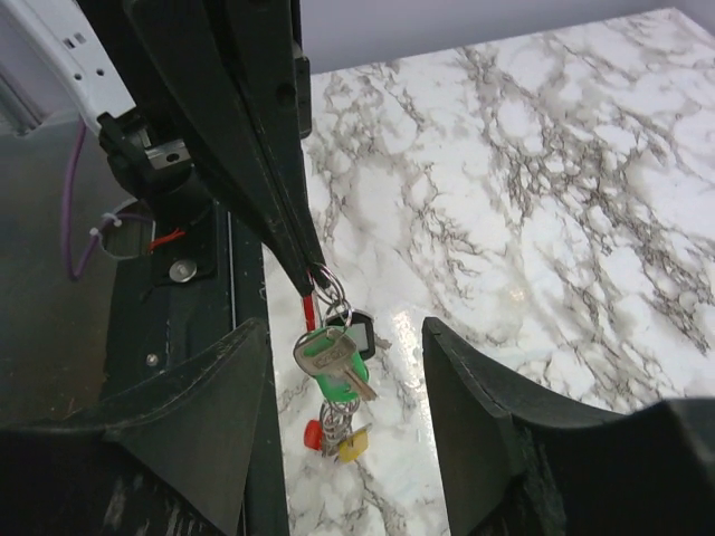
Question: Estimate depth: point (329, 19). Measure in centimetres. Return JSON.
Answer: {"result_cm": 65.3}

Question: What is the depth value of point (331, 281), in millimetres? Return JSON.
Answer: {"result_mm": 189}

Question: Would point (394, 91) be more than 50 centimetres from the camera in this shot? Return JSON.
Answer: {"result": true}

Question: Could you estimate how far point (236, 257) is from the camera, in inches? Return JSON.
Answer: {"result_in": 19.3}

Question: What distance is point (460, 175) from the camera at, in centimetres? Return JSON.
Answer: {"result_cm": 52.9}

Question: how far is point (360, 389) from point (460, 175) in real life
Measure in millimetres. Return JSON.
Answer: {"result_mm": 387}

